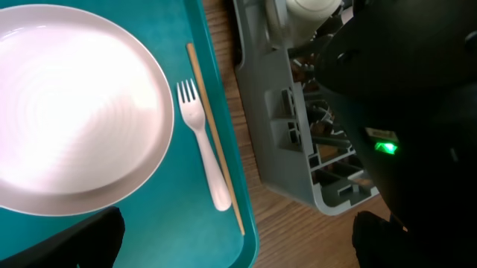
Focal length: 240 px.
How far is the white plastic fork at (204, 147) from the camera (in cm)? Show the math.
Actual span ≈ 15.8 cm
Edge pixels: (182, 81), (225, 210)
Span in pixels = sqrt((225 - 182)^2 + (210 - 81)^2) = 136 px
Depth = focal length * actual span / span in pixels = 240 * 15.8 / 136 = 27.9 cm
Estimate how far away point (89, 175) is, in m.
0.237
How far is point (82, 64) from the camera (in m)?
0.228
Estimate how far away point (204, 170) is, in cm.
28.4
